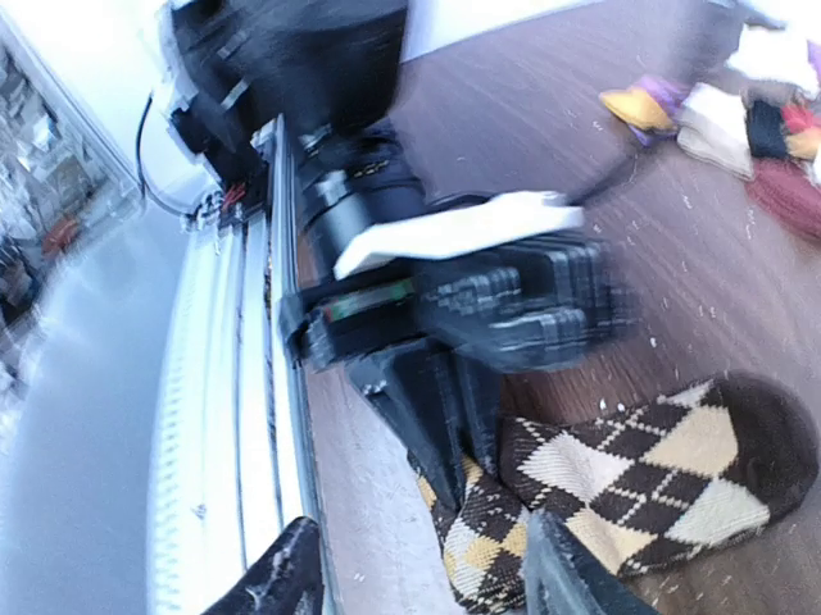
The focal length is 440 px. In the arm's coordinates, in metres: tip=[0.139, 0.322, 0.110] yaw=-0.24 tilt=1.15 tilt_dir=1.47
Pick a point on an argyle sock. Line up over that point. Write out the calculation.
Argyle sock: pixel (665, 481)
Going straight down, the gripper lands at: (480, 566)
Error right in the image ≈ 0.079 m
Error up in the image ≈ 0.023 m
Image right, in the arm's axes = (cos(yaw), sin(yaw)) = (cos(-0.24), sin(-0.24)) = (0.971, -0.238)
Image up, in the arm's axes = (-sin(yaw), cos(yaw)) = (0.238, 0.971)
Move = error right · image right + error up · image up = 0.079 · (0.971, -0.238) + 0.023 · (0.238, 0.971) = (0.082, 0.004) m
Goal = tip + move = (0.139, 0.322) + (0.082, 0.004) = (0.221, 0.326) m
Distance to move = √(0.082² + 0.004²) = 0.082 m
Already lined up (within 0.02 m)? 0.082 ≥ 0.02, so no
